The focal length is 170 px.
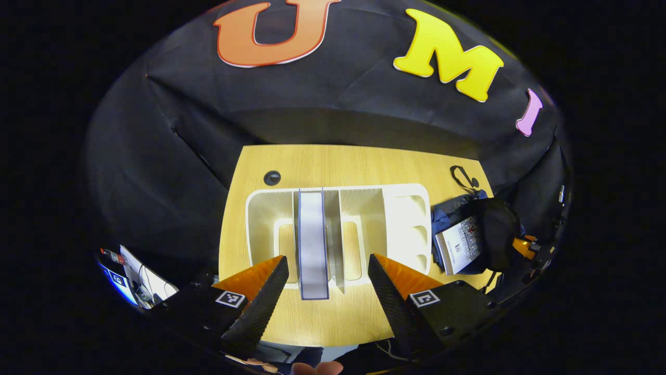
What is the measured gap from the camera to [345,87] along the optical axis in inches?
13.04

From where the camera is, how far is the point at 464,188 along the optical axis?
1.714 feet

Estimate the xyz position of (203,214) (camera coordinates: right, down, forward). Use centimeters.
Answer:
(-62.2, 13.8, 60.9)

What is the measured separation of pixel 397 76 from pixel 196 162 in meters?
0.75

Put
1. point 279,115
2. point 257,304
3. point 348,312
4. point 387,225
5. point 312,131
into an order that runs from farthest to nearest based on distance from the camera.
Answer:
1. point 312,131
2. point 279,115
3. point 348,312
4. point 387,225
5. point 257,304

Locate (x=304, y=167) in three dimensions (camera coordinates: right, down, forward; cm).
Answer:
(-8.9, -7.7, 51.0)

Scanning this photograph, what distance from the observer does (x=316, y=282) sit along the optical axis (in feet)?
0.57

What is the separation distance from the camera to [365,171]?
1.712ft

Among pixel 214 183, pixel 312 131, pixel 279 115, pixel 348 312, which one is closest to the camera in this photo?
pixel 348 312

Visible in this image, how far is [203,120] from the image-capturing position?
34.8cm

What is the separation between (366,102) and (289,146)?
1.014ft

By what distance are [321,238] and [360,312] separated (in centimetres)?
33.2

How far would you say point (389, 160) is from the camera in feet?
1.82

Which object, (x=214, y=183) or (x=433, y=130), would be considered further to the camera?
(x=214, y=183)

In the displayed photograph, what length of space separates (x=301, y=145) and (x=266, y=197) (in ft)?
1.06

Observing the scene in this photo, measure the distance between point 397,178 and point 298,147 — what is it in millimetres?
360

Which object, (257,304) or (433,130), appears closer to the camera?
(257,304)

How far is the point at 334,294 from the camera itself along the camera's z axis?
342 millimetres

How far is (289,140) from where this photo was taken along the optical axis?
52.7cm

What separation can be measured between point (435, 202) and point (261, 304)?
0.57m

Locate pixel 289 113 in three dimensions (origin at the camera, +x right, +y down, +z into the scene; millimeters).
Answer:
(-119, -240, 406)

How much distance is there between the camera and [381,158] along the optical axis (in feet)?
1.82

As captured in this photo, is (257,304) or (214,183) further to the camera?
(214,183)
